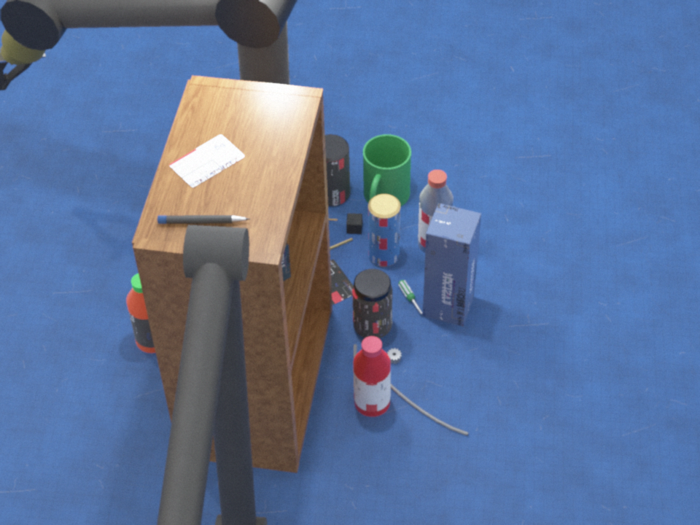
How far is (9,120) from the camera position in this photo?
2.56m

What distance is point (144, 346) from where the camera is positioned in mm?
2201

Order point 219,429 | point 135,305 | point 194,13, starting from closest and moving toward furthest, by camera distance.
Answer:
point 219,429 < point 194,13 < point 135,305

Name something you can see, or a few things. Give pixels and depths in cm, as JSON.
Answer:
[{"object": "bottle", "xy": [372, 378], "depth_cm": 204.5}, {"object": "screwdriver", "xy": [408, 293], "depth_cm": 226.2}]

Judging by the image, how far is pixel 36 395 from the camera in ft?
7.09

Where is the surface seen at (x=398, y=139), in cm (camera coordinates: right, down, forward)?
(8.5, -21.5, 236.8)

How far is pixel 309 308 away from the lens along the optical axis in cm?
224.2

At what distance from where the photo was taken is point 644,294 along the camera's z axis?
2271 millimetres

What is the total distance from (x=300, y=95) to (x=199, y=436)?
60.2 cm

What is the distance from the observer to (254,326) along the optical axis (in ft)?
5.86

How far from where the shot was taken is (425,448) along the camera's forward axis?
6.848ft

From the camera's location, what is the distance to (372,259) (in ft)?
7.59

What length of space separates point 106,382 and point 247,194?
0.57m

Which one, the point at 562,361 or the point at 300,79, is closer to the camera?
the point at 562,361

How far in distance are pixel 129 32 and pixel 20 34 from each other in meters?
0.59

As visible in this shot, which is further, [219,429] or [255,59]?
[255,59]

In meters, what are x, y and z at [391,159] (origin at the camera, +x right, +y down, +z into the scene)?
(0.073, -0.184, 2.414)
